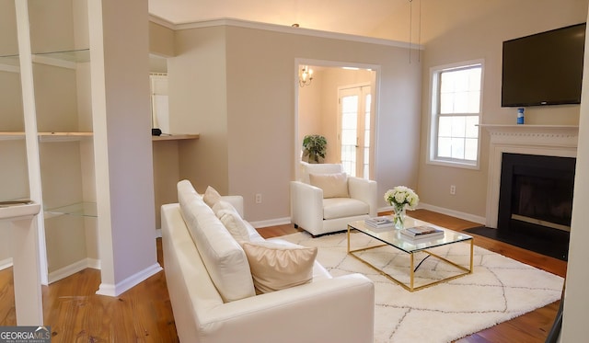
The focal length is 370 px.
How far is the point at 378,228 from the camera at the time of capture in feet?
11.3

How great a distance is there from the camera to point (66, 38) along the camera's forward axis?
120 inches

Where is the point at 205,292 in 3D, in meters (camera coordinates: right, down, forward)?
(-0.38, 0.52, 1.58)

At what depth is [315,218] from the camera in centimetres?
418

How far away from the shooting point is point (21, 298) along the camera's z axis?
1039 millimetres

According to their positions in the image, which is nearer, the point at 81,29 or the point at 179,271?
the point at 179,271

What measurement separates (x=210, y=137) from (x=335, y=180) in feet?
5.49

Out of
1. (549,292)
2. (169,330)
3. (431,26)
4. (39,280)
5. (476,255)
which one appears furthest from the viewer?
(431,26)

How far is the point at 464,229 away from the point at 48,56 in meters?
4.87

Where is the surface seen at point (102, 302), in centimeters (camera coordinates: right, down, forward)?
(-145, 99, 277)

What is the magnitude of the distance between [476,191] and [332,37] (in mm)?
2939

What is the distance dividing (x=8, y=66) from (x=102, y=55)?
100cm

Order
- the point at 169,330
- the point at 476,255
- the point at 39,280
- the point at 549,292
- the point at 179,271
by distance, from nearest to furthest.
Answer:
the point at 39,280, the point at 179,271, the point at 169,330, the point at 549,292, the point at 476,255

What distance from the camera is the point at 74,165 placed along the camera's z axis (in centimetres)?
315

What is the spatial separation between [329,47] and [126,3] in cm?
283

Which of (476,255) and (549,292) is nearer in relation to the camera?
(549,292)

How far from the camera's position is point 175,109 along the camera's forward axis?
15.7ft

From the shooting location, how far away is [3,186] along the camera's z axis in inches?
125

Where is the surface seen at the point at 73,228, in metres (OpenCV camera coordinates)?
(-1.95, 0.50, 3.23)

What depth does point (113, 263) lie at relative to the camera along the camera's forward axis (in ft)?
9.45

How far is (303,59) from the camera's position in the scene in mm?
4898

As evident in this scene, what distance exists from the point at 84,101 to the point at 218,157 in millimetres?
1767
